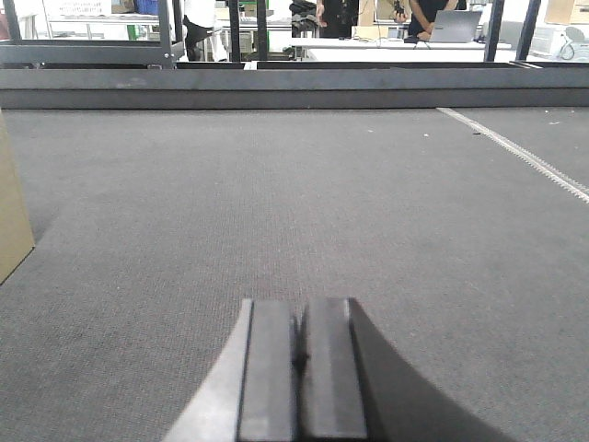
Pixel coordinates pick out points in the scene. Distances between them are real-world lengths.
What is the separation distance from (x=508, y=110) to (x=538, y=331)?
69.1cm

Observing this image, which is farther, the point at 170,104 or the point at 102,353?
the point at 170,104

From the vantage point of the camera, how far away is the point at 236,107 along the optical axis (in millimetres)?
926

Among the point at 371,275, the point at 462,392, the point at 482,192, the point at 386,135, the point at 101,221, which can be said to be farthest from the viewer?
the point at 386,135

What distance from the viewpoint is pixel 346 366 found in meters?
0.086

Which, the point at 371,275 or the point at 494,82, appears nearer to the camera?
the point at 371,275

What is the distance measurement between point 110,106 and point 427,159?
25.02 inches

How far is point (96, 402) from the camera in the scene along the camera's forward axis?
0.274m

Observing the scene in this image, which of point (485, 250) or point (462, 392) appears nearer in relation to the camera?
point (462, 392)

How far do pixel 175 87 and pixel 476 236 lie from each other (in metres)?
0.662

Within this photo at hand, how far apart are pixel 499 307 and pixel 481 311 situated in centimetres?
1.7

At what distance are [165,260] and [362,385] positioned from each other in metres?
0.364

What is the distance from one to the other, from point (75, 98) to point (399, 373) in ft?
3.199

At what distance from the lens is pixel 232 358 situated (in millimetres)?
90

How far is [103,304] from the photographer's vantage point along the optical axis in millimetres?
360

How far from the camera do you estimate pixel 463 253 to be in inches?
16.99

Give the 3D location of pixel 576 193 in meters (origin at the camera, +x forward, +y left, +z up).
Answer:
(0.557, -0.348, 0.014)

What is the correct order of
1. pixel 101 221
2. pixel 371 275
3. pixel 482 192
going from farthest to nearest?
pixel 482 192
pixel 101 221
pixel 371 275

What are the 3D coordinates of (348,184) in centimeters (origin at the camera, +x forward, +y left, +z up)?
(58.5, -7.1, 2.7)

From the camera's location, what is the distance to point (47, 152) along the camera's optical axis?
0.706 metres

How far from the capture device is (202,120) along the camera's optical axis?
882 mm

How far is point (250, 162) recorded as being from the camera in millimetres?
661

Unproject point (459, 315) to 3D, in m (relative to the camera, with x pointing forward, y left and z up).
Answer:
(0.351, -0.129, -0.085)
